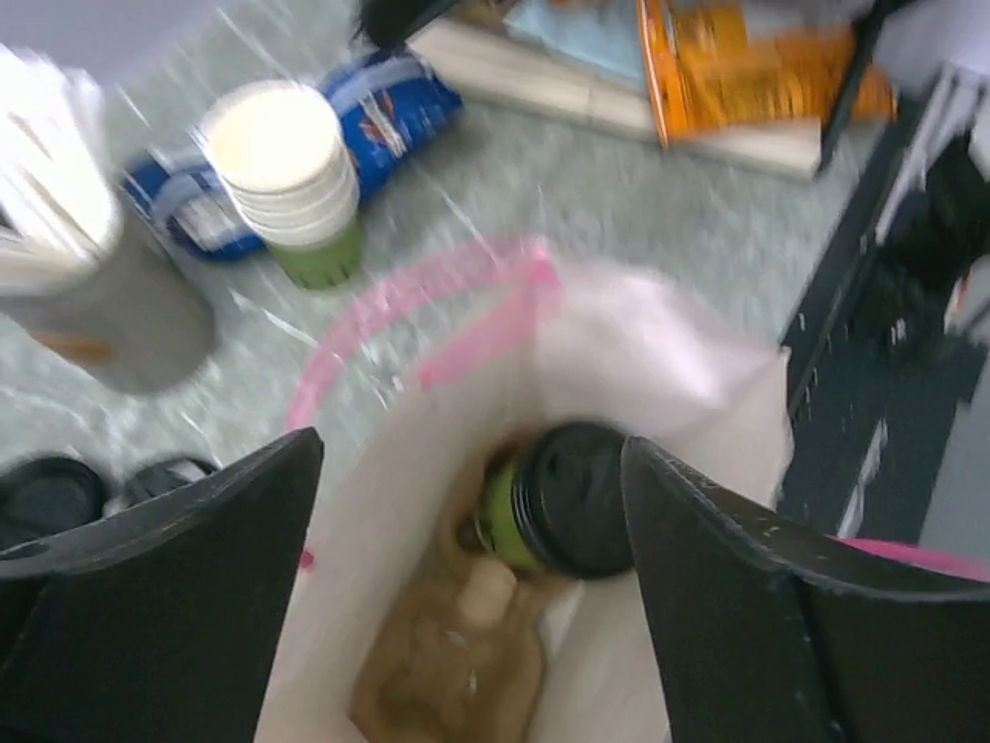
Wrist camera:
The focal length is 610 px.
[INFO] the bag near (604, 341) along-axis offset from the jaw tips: 0.111 m
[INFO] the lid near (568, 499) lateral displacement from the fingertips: 0.043 m to the right
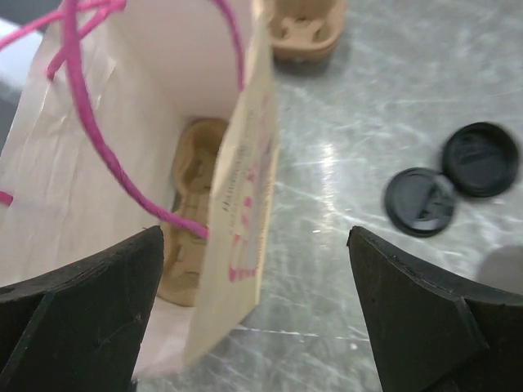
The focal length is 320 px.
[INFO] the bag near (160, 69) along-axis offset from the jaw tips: 0.199 m
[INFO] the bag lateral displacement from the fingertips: 0.097 m to the left
